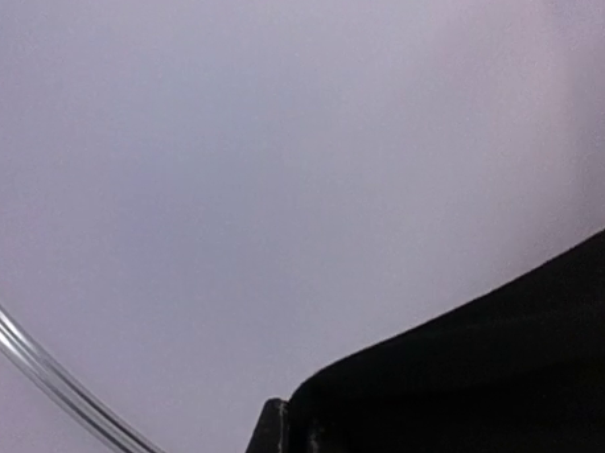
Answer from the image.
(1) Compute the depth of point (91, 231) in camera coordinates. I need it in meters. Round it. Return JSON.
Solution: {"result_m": 0.49}
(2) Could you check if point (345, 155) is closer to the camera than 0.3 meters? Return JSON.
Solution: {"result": false}
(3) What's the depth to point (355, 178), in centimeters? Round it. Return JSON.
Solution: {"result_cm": 50}
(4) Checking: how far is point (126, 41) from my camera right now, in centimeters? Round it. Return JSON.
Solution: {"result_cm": 46}
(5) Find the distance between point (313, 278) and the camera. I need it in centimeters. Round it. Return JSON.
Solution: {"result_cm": 51}
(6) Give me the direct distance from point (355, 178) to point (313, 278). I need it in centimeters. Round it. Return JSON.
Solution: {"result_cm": 12}
